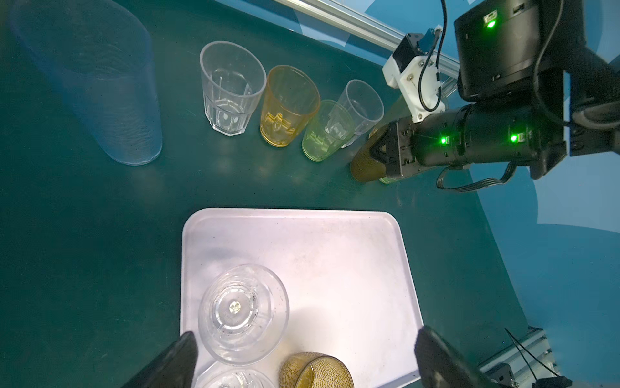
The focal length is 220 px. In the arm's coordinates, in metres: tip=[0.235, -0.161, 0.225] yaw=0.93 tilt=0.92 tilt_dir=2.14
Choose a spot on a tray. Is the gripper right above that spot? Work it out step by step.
Tray: pixel (336, 256)
Spot straight below the gripper: (232, 316)
Offset right in the image ≈ 0.159 m
Offset up in the image ≈ 0.081 m
Image right, in the arm's axes = (cos(yaw), sin(yaw)) = (cos(0.93), sin(0.93)) = (0.598, 0.802)
Image up, in the arm's axes = (-sin(yaw), cos(yaw)) = (-0.802, 0.598)
Move = offset right * image right + offset up * image up = 0.159 * (0.598, 0.802) + 0.081 * (-0.802, 0.598) = (0.030, 0.176) m
New position = tip + move = (0.235, -0.161) + (0.030, 0.176) = (0.265, 0.015) m
Distance to move = sqrt(0.030^2 + 0.176^2) = 0.179 m
Lined up (within 0.02 m)? 0.179 >= 0.02, so no
